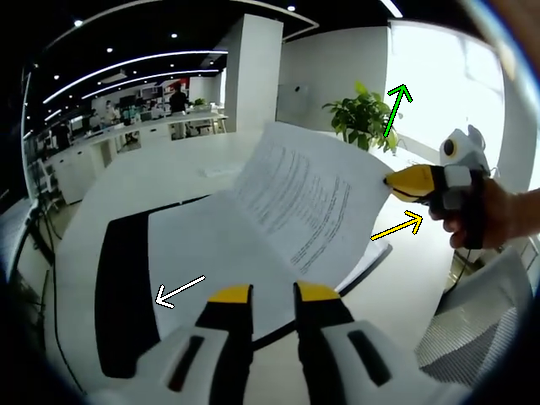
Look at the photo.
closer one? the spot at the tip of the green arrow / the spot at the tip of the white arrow The spot at the tip of the white arrow
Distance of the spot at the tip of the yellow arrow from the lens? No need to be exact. 36 cm
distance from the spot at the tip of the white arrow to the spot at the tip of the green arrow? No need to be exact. 279 cm
